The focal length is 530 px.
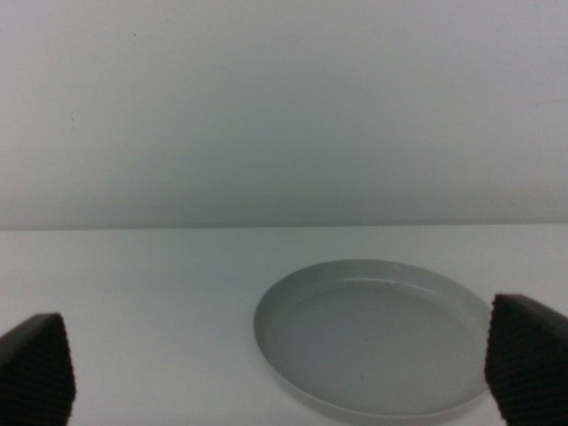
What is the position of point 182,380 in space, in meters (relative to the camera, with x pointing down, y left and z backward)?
(0.122, 0.074, -0.386)

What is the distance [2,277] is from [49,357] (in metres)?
0.462

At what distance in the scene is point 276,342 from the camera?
1.411ft

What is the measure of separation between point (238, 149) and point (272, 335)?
0.265 meters

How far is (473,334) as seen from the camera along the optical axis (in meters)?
0.450

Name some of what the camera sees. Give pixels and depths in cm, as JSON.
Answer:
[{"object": "grey bowl", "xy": [374, 337], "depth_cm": 44.0}]

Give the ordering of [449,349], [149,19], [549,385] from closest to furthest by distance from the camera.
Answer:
[549,385], [449,349], [149,19]

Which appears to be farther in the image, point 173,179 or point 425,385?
point 173,179

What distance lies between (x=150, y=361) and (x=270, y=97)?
33.2cm

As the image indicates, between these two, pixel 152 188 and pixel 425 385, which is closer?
pixel 425 385

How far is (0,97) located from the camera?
590mm

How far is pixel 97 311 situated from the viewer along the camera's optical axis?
1.510 ft

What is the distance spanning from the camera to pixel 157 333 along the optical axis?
0.435 metres

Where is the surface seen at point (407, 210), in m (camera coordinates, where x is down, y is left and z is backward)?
(-0.004, -0.154, -0.680)

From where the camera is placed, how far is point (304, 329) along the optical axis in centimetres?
44.8

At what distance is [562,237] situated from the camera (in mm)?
619

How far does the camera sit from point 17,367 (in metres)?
0.093

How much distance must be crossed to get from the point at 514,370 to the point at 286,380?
0.894 ft
